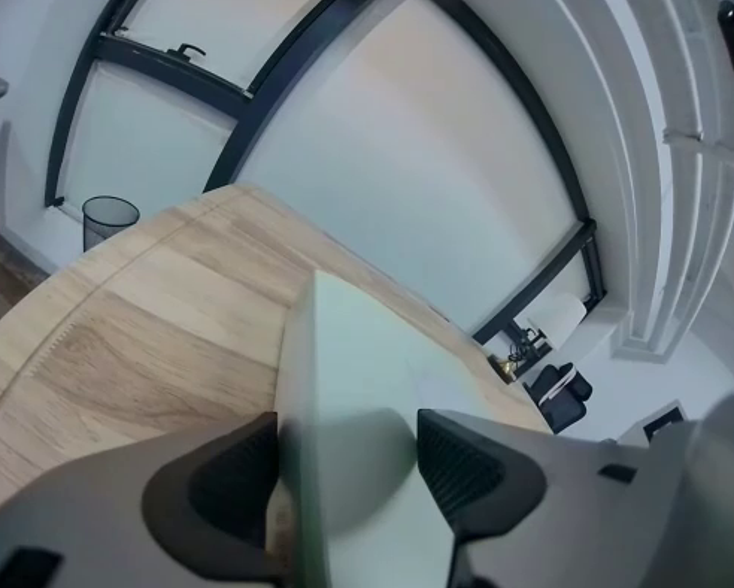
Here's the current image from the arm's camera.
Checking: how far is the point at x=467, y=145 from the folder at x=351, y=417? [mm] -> 1074
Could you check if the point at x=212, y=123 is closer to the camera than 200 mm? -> No.
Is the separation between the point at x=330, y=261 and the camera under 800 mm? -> Yes.
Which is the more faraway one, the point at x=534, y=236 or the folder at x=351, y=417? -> point at x=534, y=236
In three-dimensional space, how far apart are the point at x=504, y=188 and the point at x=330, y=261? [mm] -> 991
